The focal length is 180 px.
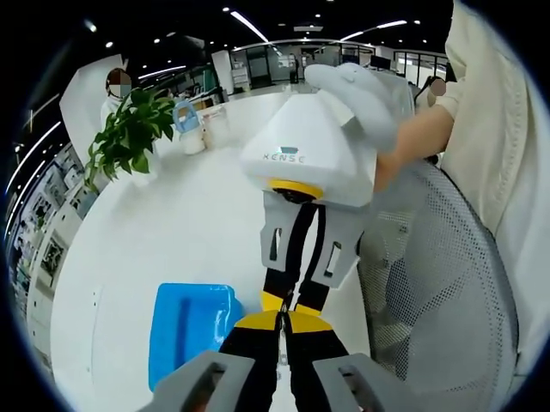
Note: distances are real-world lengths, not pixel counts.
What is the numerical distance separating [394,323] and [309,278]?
0.170 metres

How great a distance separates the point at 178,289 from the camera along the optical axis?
8.32 inches

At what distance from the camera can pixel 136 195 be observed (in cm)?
47.4

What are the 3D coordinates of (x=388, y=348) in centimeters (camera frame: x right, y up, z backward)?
(13.9, -17.2, -17.1)

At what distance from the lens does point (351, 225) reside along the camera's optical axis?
4.70 inches

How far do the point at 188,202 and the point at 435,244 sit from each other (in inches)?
18.94

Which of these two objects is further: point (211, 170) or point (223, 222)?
point (211, 170)

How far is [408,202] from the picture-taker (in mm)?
200

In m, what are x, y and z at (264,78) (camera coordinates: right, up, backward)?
(-0.652, 4.429, -4.259)

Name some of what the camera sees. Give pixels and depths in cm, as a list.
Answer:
- container [190, 330]: 20.5 cm

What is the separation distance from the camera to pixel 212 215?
0.354 m

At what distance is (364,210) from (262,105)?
1.083 m

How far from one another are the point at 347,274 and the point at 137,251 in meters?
0.432

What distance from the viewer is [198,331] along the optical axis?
20.4cm

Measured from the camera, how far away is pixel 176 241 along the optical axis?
319 millimetres

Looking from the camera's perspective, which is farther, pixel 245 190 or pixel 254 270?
pixel 245 190

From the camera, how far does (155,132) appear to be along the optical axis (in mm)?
392

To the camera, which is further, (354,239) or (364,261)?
(364,261)
